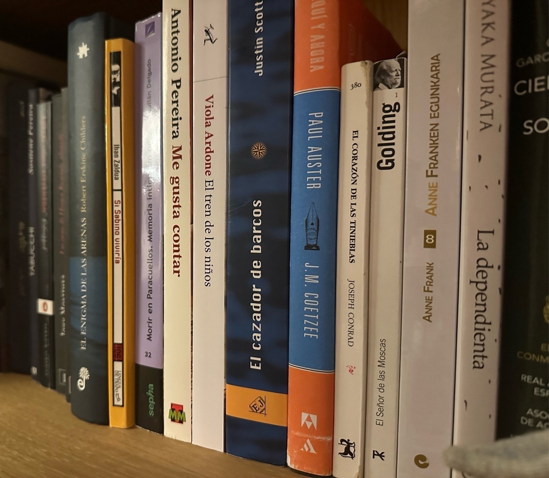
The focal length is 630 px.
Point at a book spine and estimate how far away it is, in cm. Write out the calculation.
Pixel: (148, 224)
Endpoints: (151, 16), (151, 428)
Size in pixels = 428 - 16 = 412 px
True size ≈ 21.2 cm
Depth = focal length * true size / size in pixels = 630 * 21.2 / 412 = 32.4 cm
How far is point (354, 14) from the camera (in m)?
0.29
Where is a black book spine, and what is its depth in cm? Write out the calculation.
Pixel: (89, 216)
Endpoints: (89, 19), (89, 420)
Size in pixels = 420 - 19 = 401 px
True size ≈ 21.1 cm
Depth = focal length * true size / size in pixels = 630 * 21.1 / 401 = 33.1 cm
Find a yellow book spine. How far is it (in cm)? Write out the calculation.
Pixel: (121, 225)
Endpoints: (118, 38), (121, 425)
Size in pixels = sqrt((121 - 118)^2 + (425 - 38)^2) = 387 px
True size ≈ 20.0 cm
Depth = focal length * true size / size in pixels = 630 * 20.0 / 387 = 32.6 cm
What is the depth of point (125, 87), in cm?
32.5
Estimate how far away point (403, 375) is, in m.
0.27
